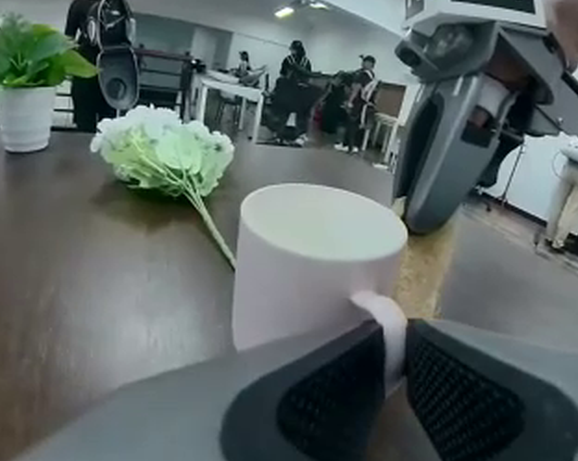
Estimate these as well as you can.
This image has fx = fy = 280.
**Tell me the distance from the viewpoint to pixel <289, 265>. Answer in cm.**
It's about 12 cm away.

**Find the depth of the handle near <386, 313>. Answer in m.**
I'd estimate 0.11 m.

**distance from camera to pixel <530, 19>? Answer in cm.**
8 cm, roughly.

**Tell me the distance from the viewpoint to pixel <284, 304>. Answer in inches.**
5 in or so.

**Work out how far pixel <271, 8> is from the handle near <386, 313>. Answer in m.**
Close to 5.22 m.

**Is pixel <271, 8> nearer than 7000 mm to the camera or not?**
Yes.

